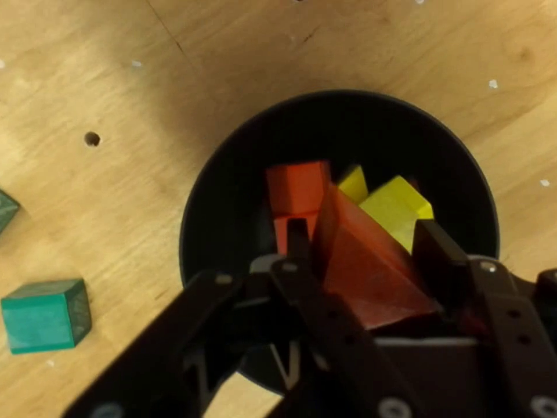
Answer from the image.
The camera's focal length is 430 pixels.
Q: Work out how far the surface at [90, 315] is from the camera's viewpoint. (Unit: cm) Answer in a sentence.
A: It's about 29.9 centimeters away.
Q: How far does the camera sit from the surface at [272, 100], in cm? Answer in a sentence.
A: It's 27.5 centimeters away.
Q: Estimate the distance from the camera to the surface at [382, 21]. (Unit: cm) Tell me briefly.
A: Estimated at 26.7 centimeters.
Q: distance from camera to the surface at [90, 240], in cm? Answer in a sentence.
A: That's 29.0 centimeters.
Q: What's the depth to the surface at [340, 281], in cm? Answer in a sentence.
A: I'd say 15.0 centimeters.
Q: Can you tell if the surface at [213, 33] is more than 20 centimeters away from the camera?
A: Yes
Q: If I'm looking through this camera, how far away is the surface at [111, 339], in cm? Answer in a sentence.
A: I'd say 30.2 centimeters.
